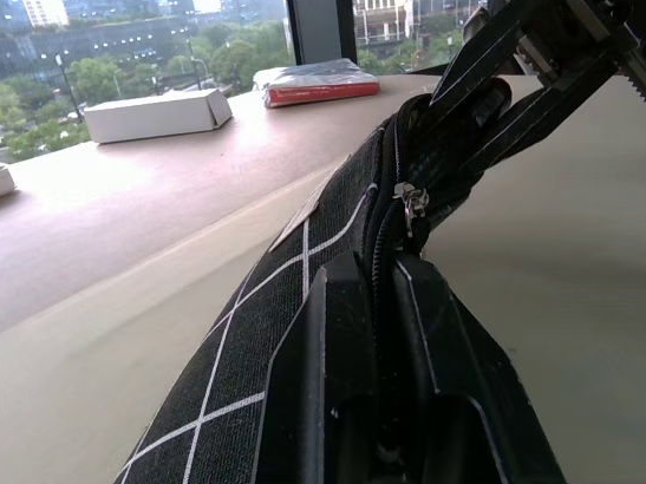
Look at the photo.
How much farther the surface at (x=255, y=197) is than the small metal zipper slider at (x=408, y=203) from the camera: 21.4 cm.
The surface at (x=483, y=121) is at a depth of 16.0 cm.
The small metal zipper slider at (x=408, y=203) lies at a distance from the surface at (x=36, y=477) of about 14.1 cm.
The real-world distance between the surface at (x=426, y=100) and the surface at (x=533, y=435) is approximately 11.2 cm.
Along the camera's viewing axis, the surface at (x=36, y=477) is 14.6 cm out.
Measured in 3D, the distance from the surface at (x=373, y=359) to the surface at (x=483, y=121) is 12.1 cm.
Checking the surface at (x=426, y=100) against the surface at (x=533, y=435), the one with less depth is the surface at (x=533, y=435).
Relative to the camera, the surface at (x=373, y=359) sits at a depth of 6.5 cm.
